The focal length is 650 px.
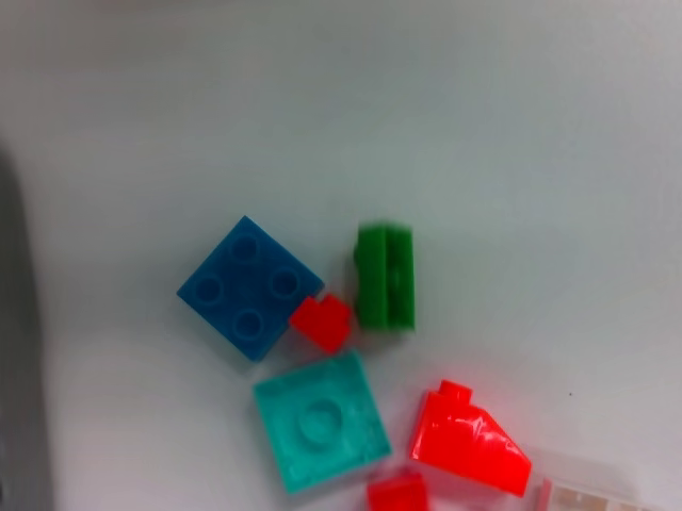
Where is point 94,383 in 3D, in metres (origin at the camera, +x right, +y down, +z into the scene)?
(-0.071, 0.037, 0.195)

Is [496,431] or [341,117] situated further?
[341,117]

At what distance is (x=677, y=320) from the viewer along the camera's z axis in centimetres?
18.9

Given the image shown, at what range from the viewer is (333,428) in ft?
0.597

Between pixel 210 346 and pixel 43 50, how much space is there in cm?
11.1

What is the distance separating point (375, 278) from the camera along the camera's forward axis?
18.1 centimetres

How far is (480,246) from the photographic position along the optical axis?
195 mm

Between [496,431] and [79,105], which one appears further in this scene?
[79,105]

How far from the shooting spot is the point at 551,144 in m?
0.198

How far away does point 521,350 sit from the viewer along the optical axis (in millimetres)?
190

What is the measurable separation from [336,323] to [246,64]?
8.8cm

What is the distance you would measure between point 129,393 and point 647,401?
0.492ft

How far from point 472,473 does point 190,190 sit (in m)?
0.117

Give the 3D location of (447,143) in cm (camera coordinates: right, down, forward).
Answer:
(3.5, -3.6, 20.0)

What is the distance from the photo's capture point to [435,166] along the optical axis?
199 millimetres

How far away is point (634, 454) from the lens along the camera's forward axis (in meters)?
0.185

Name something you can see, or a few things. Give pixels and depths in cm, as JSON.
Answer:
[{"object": "tiny red cube", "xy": [324, 322], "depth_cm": 18.2}, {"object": "red wedge-shaped block", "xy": [470, 444], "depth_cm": 17.4}, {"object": "green narrow brick", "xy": [385, 277], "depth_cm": 18.2}, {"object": "blue four-stud square brick", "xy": [247, 285], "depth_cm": 18.7}]
